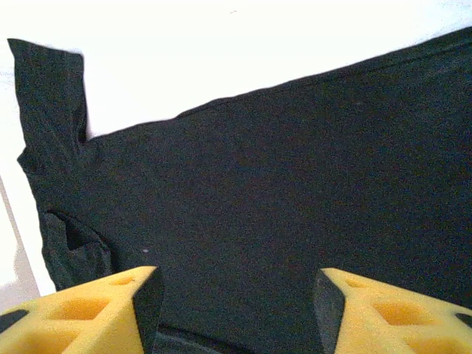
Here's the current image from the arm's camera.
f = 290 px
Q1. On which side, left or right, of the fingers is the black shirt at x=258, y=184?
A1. right

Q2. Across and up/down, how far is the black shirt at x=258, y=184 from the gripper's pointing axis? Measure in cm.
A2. right 1.7 centimeters and down 4.1 centimeters

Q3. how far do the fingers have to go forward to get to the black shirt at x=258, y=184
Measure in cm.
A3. 14.3 centimeters

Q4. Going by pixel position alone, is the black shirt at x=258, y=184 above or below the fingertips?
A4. above

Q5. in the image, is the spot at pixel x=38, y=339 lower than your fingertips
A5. yes

